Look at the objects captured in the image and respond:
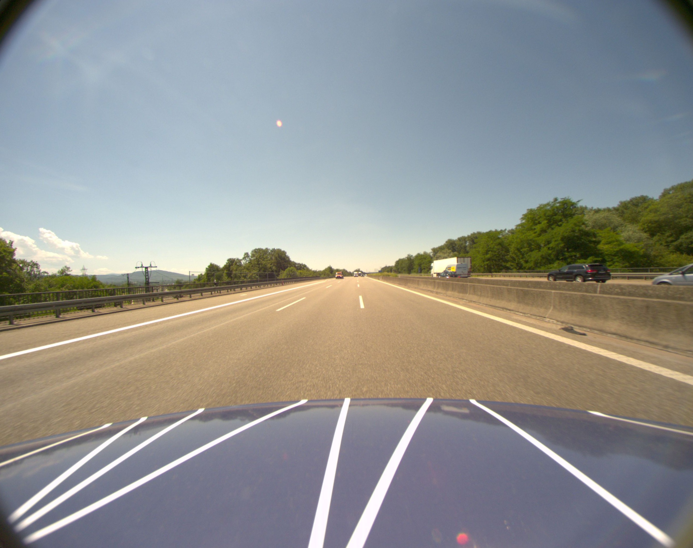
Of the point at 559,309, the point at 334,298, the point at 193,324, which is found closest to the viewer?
the point at 559,309

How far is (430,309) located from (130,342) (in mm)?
10227

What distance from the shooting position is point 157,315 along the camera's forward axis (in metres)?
11.2

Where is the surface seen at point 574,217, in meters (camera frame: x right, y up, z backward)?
(36.35, 9.42, -39.05)

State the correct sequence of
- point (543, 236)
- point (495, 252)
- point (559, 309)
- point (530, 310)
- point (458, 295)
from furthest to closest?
point (495, 252)
point (543, 236)
point (458, 295)
point (530, 310)
point (559, 309)

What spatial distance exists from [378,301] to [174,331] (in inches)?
372

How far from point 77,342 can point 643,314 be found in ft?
43.4

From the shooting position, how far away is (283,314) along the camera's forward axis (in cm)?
1027

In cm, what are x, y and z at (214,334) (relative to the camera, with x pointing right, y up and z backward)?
(-391, -168, -715)

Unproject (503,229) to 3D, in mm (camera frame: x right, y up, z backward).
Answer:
(34995, 10643, -54920)

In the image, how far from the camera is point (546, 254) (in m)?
41.0

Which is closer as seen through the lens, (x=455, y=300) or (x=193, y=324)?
(x=193, y=324)

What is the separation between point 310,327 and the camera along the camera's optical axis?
7.78m

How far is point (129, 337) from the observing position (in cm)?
723

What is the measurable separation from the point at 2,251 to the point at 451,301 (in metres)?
48.9

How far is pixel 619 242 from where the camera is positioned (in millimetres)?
35876

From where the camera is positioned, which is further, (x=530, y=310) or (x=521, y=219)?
(x=521, y=219)

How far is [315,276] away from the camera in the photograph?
76.8m

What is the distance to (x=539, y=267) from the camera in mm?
41960

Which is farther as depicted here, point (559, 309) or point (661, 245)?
point (661, 245)

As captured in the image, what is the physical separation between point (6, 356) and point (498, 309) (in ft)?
45.6

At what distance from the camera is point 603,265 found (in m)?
35.5

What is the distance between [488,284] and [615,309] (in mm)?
11593
